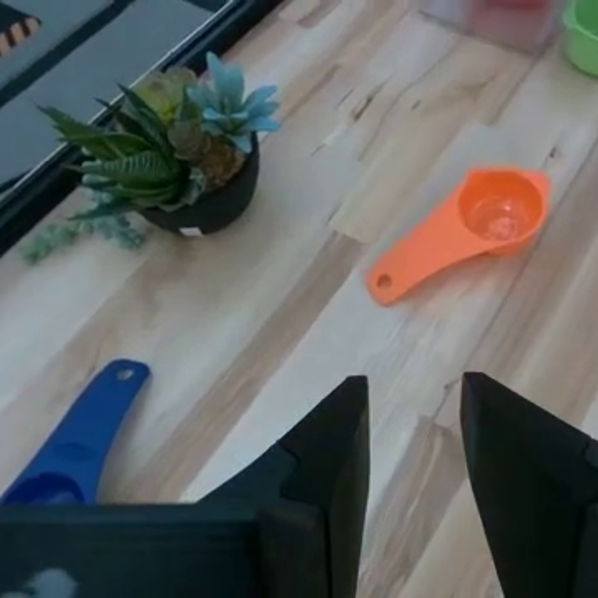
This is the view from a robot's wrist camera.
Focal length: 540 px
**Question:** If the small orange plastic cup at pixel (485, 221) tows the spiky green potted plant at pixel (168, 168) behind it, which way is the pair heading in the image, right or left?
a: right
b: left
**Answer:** a

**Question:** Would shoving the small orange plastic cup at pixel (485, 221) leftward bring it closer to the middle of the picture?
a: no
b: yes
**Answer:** b

